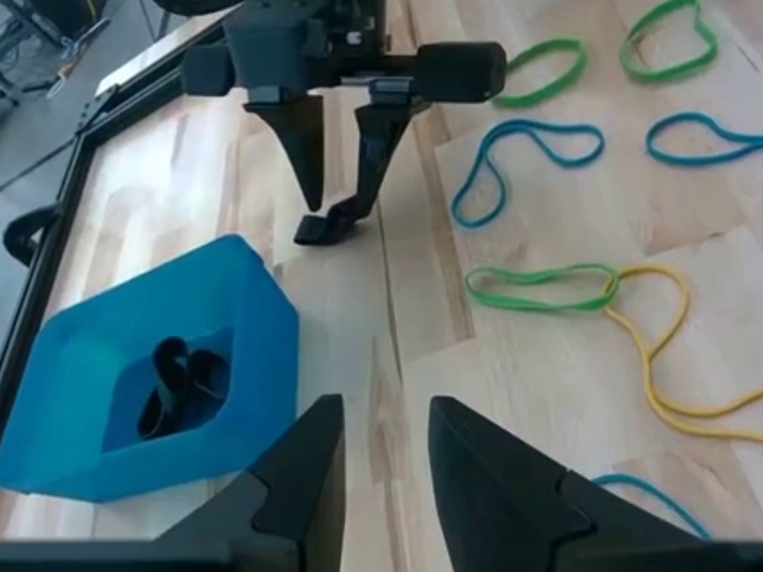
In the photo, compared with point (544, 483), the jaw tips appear higher.
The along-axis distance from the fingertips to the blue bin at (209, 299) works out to 269 millimeters.
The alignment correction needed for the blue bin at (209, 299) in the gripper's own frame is 95 millimeters to the left and 63 millimeters down.
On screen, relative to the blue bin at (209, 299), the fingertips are lower.
